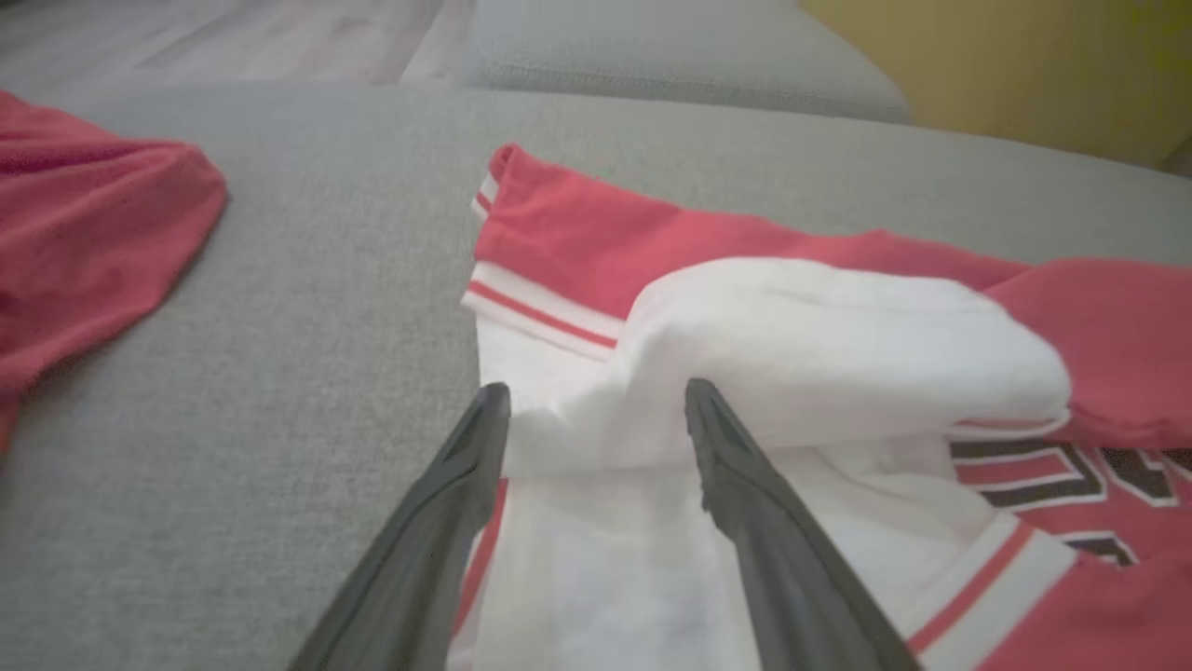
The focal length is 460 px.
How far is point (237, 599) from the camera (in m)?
0.101
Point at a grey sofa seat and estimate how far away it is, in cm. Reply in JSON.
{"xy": [718, 52], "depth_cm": 50.3}
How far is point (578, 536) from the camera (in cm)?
11.4
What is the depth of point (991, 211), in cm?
24.3
